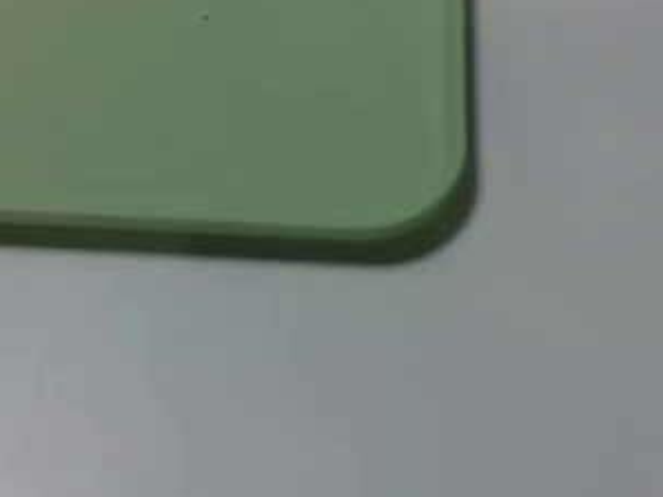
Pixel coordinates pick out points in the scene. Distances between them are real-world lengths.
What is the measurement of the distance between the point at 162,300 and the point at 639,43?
185 mm

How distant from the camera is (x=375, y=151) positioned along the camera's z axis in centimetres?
42.4

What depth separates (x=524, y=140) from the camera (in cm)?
43.2

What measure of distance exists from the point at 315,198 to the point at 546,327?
8.0 centimetres

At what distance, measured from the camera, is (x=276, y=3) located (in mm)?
453

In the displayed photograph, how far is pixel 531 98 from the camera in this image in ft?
1.448

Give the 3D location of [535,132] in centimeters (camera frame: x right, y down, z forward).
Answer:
(6.6, -3.8, 43.5)

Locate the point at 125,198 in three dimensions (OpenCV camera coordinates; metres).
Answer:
(-0.063, -0.015, 0.410)

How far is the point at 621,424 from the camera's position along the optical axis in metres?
0.383

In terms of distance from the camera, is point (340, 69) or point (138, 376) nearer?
point (138, 376)

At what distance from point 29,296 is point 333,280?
0.089m

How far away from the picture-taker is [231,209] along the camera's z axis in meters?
0.411

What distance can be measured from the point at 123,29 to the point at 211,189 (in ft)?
0.227

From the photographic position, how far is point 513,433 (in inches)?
14.97

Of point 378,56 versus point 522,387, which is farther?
point 378,56

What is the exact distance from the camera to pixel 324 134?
42.6 centimetres

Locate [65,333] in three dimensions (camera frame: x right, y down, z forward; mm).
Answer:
(-77, 25, 389)

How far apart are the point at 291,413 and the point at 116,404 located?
0.049 m

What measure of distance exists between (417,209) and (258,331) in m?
0.062

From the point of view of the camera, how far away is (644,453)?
0.379 metres
